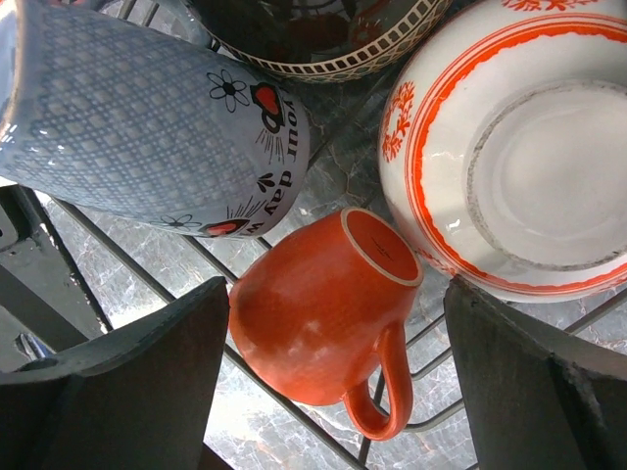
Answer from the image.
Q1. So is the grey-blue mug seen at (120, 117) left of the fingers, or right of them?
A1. Left

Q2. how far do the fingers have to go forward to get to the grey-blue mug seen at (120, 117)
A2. 1.3cm

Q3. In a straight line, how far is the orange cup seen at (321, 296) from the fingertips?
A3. 1.6cm

